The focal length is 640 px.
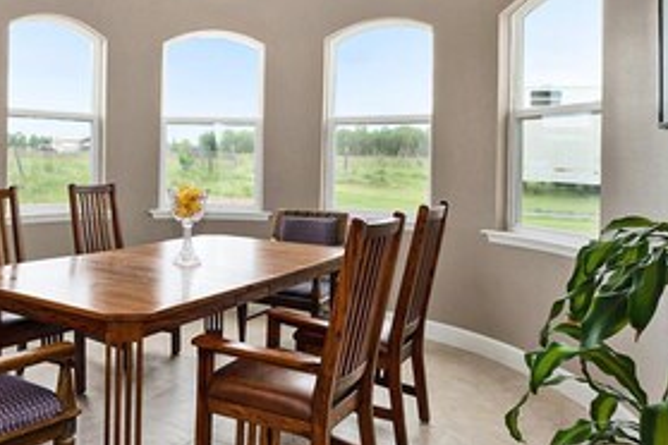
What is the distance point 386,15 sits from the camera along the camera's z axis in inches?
189

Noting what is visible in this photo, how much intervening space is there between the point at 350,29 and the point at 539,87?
4.79ft

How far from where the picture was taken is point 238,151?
5320 millimetres

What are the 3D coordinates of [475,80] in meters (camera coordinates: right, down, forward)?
(0.87, -0.96, 4.51)

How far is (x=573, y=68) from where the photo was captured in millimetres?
4044

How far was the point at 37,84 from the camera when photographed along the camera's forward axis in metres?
4.36

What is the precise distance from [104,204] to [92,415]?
1.33 meters

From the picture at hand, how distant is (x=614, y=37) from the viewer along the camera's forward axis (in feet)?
11.8

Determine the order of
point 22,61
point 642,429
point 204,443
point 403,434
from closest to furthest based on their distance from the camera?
point 642,429 < point 204,443 < point 403,434 < point 22,61

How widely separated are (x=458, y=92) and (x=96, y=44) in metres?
2.72

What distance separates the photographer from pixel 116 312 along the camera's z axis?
199 cm

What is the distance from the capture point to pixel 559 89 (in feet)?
13.6

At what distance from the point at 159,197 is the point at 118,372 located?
3248 mm

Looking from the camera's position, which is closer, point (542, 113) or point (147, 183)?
point (542, 113)

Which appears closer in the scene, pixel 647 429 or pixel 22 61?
pixel 647 429

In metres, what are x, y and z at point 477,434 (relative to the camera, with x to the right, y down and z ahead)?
(0.59, 0.95, 3.29)

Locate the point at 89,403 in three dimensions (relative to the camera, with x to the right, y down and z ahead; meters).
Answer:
(-1.24, 0.92, 3.12)

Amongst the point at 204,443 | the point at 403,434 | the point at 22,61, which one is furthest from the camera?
the point at 22,61

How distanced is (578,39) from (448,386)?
6.87ft

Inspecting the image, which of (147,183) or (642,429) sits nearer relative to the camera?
(642,429)

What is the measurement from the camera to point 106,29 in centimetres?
464

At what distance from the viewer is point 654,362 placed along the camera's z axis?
130 inches

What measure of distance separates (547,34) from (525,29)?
0.17 metres
